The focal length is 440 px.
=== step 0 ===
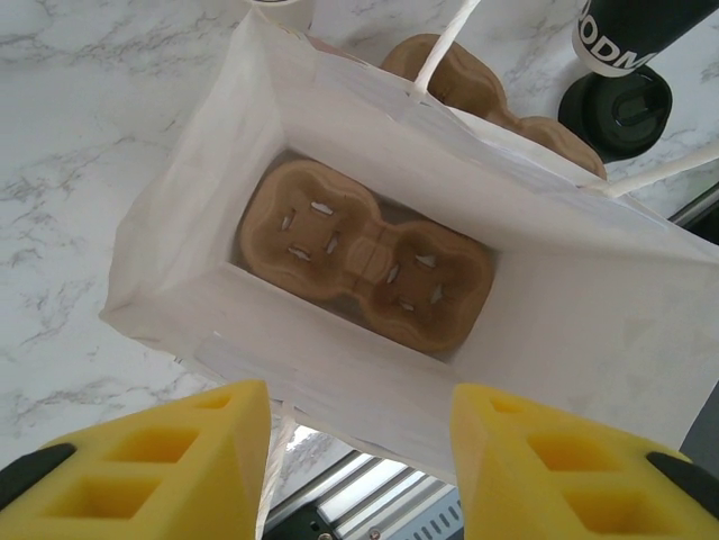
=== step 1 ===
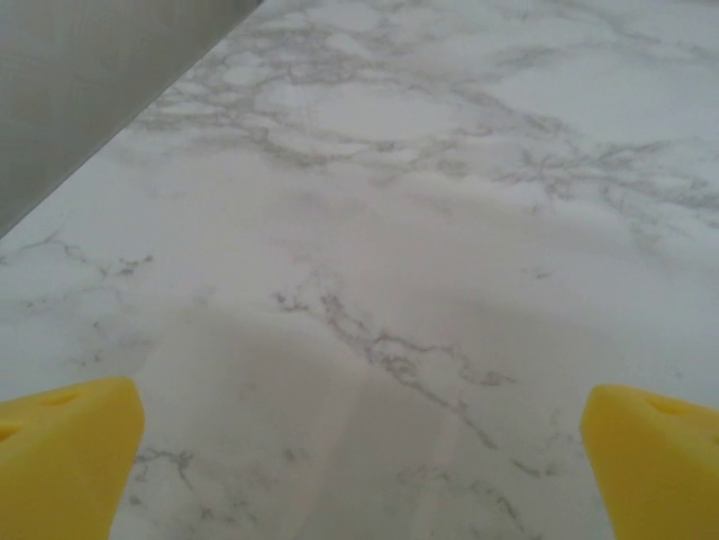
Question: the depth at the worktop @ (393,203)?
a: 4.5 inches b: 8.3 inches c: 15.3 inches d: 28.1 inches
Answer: b

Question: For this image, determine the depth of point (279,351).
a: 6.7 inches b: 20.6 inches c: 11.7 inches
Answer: a

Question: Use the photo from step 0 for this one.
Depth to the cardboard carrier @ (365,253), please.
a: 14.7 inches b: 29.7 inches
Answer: a

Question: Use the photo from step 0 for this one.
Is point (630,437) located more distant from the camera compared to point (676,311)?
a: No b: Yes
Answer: a

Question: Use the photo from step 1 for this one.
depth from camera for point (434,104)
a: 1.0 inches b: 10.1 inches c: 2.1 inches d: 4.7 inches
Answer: b

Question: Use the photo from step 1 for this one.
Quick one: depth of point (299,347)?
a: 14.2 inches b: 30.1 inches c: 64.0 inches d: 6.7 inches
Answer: d

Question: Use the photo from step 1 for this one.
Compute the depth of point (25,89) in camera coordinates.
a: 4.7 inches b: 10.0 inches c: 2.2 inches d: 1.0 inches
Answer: b

